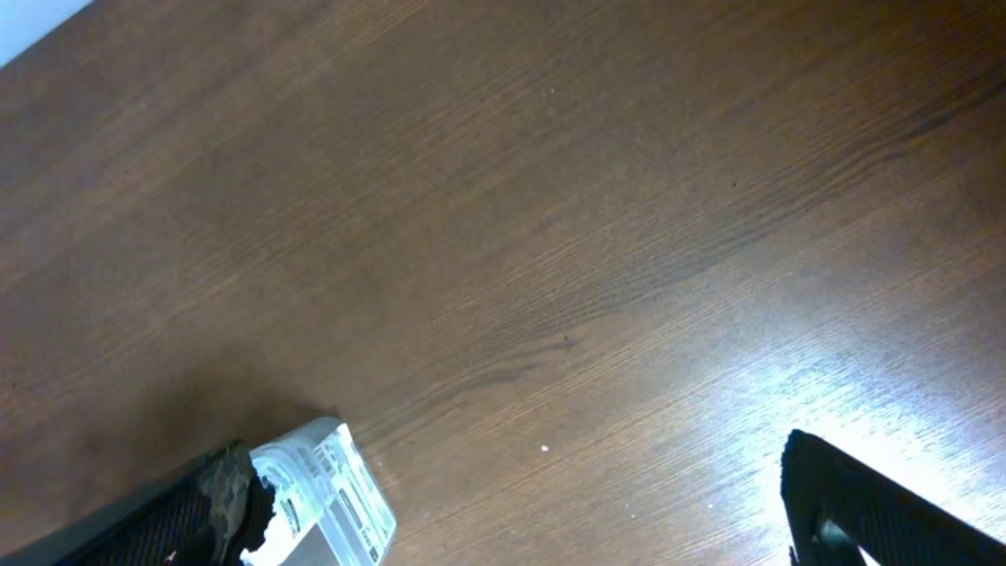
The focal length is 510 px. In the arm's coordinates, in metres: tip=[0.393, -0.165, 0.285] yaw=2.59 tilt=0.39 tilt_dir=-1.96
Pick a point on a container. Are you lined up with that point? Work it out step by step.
Container: pixel (334, 524)
Where the gripper would land: (527, 308)
Error right in the picture ≈ -0.118 m
Error up in the picture ≈ -0.128 m
Picture right, in the arm's axes = (cos(yaw), sin(yaw)) = (cos(2.59), sin(2.59)) = (-0.852, 0.524)
Picture up, in the arm's axes = (-sin(yaw), cos(yaw)) = (-0.524, -0.852)
Move = error right * picture right + error up * picture up = -0.118 * (-0.852, 0.524) + (-0.128) * (-0.524, -0.852) = (0.168, 0.047) m
Target = tip + move = (0.393, -0.165) + (0.168, 0.047) = (0.561, -0.118) m
Distance to move = sqrt(0.168^2 + 0.047^2) = 0.174 m
Lined up (within 0.02 m)? 0.174 >= 0.02, so no
